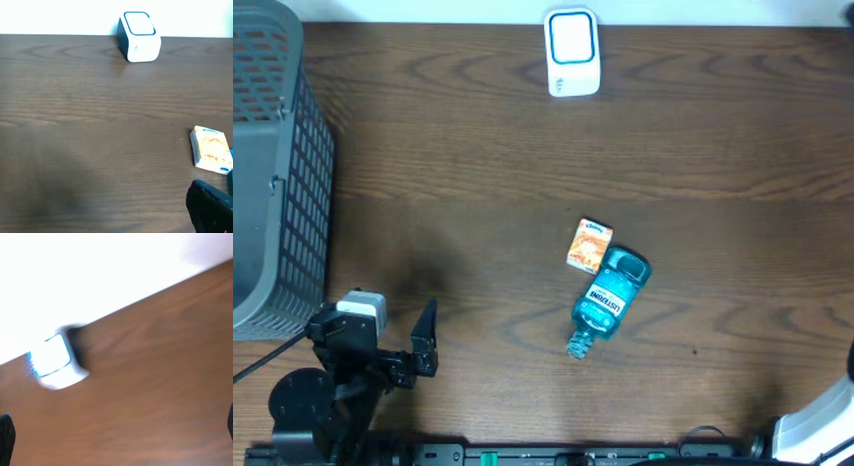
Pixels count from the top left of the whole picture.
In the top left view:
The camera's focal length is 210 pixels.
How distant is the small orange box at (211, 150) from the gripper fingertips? Roughly 313 mm.
